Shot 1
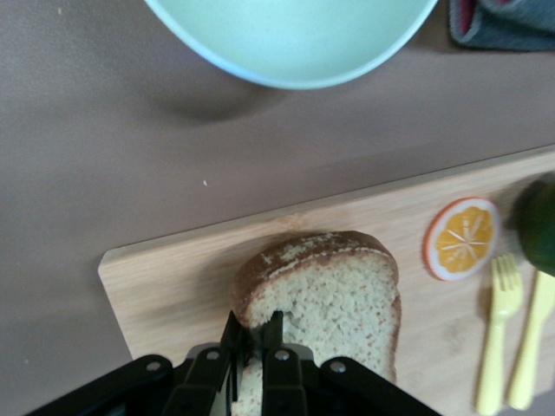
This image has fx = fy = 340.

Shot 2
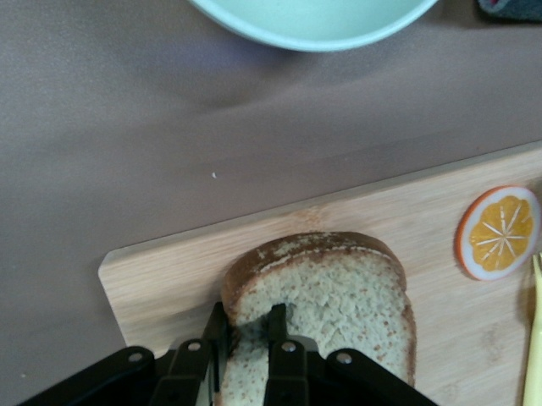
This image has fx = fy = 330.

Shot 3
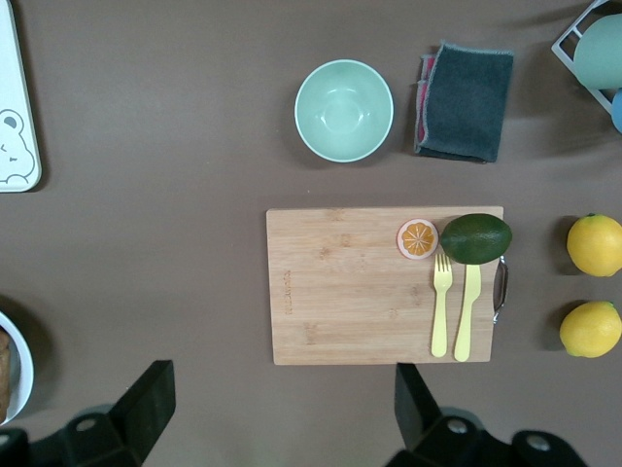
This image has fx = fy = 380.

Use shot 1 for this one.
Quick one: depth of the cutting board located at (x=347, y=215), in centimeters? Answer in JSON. {"result_cm": 18.9}
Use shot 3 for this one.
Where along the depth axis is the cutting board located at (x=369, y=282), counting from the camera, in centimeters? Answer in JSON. {"result_cm": 54.3}
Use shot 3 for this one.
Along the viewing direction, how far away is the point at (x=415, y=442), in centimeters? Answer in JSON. {"result_cm": 11.6}
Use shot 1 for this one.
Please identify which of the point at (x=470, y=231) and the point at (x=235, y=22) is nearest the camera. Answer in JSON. {"result": "point at (x=235, y=22)"}
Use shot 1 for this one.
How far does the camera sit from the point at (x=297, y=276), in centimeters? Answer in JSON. {"result_cm": 14.9}
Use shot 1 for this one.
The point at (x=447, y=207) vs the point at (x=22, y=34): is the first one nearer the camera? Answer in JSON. {"result": false}
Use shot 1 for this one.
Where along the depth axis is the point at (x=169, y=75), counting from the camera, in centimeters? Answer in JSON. {"result_cm": 15.5}
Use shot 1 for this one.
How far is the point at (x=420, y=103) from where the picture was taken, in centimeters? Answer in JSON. {"result_cm": 19.5}
